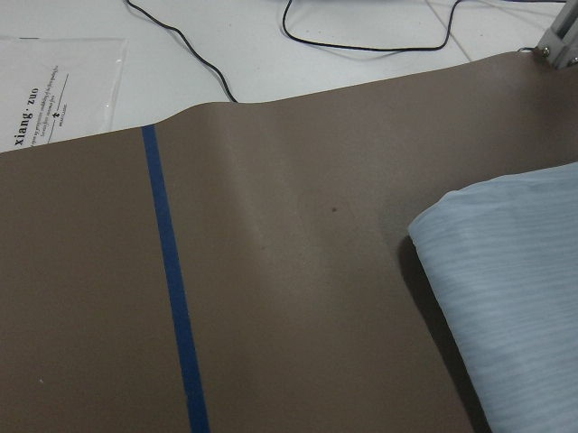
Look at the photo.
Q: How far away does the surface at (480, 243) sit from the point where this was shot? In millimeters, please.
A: 285 millimeters
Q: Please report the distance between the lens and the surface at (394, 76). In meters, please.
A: 0.535 meters
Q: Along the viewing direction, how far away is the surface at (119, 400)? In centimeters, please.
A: 23.9 centimeters
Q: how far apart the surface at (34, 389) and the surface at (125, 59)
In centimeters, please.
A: 42.1 centimeters
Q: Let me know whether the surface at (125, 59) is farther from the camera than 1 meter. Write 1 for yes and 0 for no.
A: 0
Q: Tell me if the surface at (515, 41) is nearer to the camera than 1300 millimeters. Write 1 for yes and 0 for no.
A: 1
